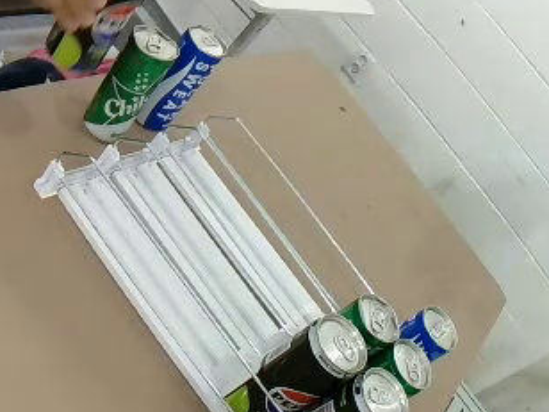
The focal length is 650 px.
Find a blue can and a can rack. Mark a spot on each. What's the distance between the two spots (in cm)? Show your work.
Blue can: pixel (430, 329), depth ≈ 63.4 cm
Can rack: pixel (200, 271), depth ≈ 65.9 cm
Difference in the image plane ≈ 23.9 cm
Depth difference = 65.9 - 63.4 = 2.5 cm
Straight-line distance = √(difference in the image plane² + depth difference²) = √(23.9² + 2.5²) = 24.0 cm
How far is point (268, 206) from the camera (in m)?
0.808
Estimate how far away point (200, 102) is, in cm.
83.0
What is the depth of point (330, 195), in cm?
92.2
